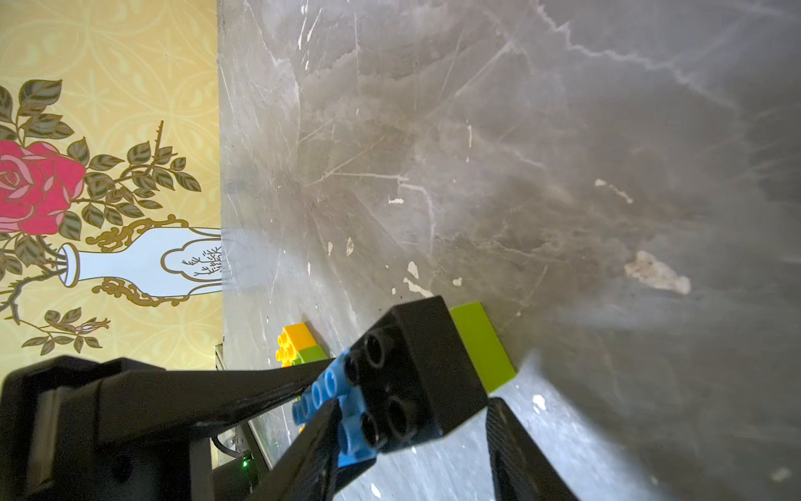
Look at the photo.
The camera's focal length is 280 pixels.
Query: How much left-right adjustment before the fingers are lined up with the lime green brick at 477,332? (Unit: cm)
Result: The lateral offset of the lime green brick at 477,332 from the gripper fingertips is 2.6 cm right.
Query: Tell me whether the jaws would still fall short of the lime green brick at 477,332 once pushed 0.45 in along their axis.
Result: yes
